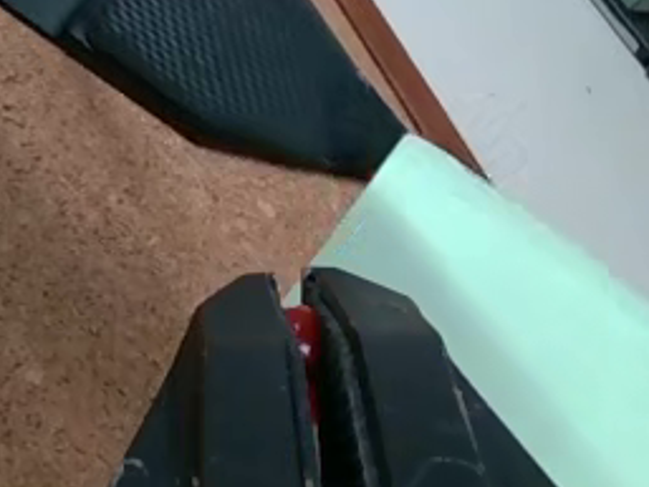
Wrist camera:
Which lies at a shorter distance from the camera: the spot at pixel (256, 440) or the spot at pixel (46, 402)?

The spot at pixel (256, 440)

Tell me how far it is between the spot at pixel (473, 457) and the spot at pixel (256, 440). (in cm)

1.5cm

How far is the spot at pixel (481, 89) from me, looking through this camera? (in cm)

38.9cm

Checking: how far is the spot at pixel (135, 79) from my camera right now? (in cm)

12.4cm

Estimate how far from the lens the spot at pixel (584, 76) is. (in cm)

45.6cm

